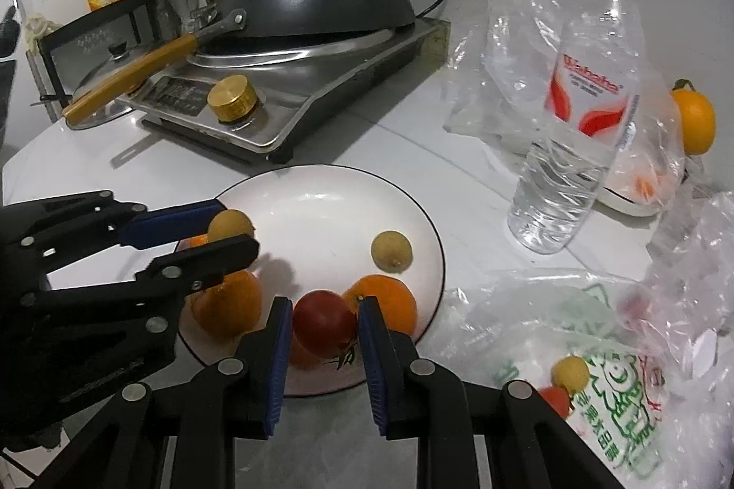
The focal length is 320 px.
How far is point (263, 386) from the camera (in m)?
0.07
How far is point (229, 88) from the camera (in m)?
0.24
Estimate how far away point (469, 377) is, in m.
0.16
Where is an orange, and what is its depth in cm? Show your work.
Position in the image: (397, 304)
Edge pixels: (354, 284), (417, 316)
Apparent span = √((417 − 354)² + (316 − 284)²) = 71 px
Actual span ≈ 3.7 cm
Distance = focal length × actual span ÷ apparent span = 320 × 3.7 ÷ 71 = 16.7 cm
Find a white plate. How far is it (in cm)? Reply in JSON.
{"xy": [318, 219], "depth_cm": 25.1}
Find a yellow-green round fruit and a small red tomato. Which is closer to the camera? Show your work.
Yellow-green round fruit: at (391, 252), depth ≈ 20.0 cm
Small red tomato: at (324, 321), depth ≈ 11.7 cm
Depths: 11.7 < 20.0
Closer to the camera: small red tomato
